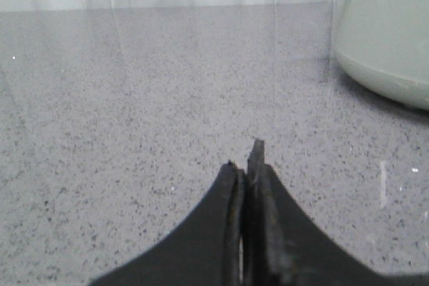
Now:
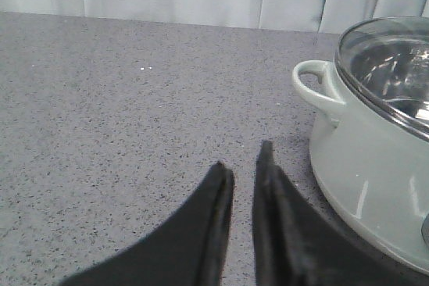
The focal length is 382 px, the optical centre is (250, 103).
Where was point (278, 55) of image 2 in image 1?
[295, 16]
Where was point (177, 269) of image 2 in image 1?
on the gripper
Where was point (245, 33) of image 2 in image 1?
[262, 7]
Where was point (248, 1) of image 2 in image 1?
out of view
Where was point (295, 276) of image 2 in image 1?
on the gripper
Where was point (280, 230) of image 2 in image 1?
on the gripper
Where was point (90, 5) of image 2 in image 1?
out of view
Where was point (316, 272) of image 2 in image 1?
on the gripper
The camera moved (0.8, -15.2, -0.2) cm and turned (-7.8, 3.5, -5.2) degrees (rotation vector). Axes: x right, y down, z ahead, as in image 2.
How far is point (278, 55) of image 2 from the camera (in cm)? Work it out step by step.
Match in image 1: (295, 16)
Lens distortion: small
Corrected for the turn = (295, 16) rotated by (7.8, -3.5, 5.2) degrees = (283, -36)
Disparity in y = -36 - 55 = -91 px
Pixels from centre = -36 - 103 = -139 px
Depth = (focal length * move down - pixels from centre * move ahead) / disparity = (382 * (-15.2) - (-139) * (-0.2)) / (-91) = (-5806.4 - 27.8) / (-91) = -5834.2 / (-91) = 64.1 cm
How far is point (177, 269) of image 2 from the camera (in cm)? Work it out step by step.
Match in image 1: it moves with the camera, so can't triangulate
Depth by eye ≈ 6.2 cm
